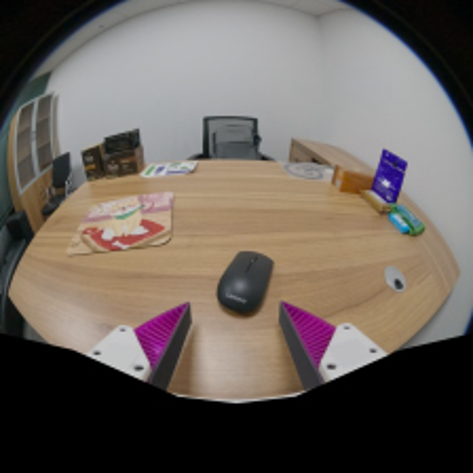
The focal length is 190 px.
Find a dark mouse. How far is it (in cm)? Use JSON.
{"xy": [241, 288], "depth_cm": 21.7}
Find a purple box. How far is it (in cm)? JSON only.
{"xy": [387, 180], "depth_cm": 47.8}
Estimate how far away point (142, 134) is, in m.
1.48
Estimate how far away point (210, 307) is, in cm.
22.6
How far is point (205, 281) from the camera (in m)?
0.26
